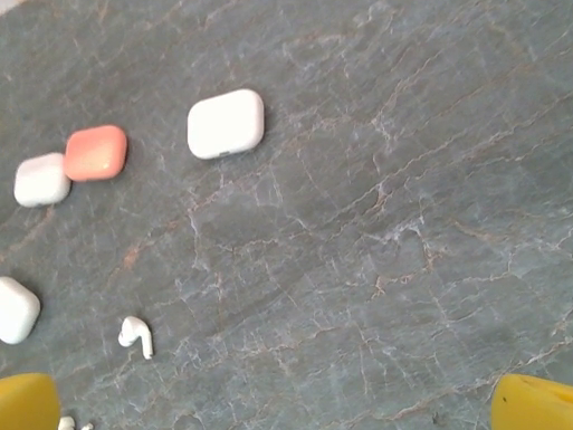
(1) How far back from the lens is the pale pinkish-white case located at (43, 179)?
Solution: I'd say 372 millimeters.
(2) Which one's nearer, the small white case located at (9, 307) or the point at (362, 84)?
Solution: The point at (362, 84) is closest.
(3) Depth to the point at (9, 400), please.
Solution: The camera is 75 millimeters from the point at (9, 400).
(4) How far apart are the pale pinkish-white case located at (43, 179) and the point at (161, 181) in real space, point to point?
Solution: I get 118 millimeters.
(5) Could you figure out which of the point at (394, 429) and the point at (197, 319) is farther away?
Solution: Probably the point at (197, 319).
